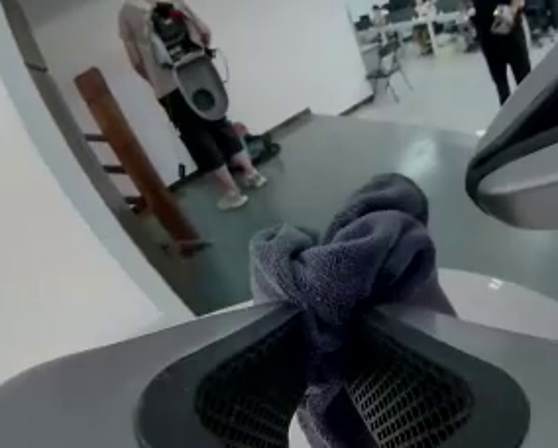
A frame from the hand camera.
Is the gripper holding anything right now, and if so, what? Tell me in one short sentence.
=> The gripper is holding a bunched-up dark grey cloth.
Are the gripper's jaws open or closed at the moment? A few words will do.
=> Closed on an item
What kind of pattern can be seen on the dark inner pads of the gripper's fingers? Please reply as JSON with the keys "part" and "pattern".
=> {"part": "inner finger pads", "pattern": "mesh-like grid"}
I'd like the distance from the camera to the cloth at 340,260.
=> 0.10 m.
